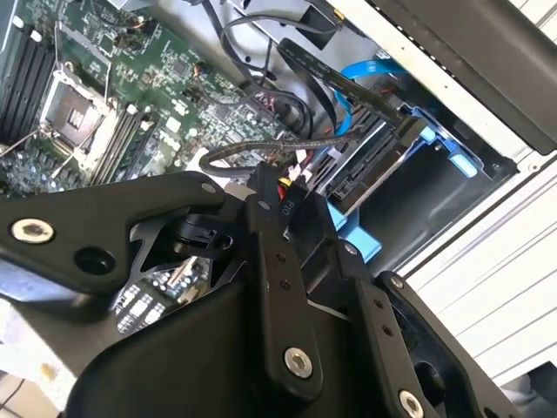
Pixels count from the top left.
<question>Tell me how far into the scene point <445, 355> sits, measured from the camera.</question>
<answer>92 millimeters.</answer>
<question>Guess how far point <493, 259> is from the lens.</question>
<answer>359 millimeters.</answer>
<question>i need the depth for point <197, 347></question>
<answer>67 millimeters.</answer>
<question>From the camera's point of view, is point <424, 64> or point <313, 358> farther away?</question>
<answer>Point <424, 64>.</answer>
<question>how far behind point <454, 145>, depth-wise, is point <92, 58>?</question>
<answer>170 millimeters.</answer>
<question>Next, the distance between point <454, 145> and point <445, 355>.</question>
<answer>136 millimeters.</answer>
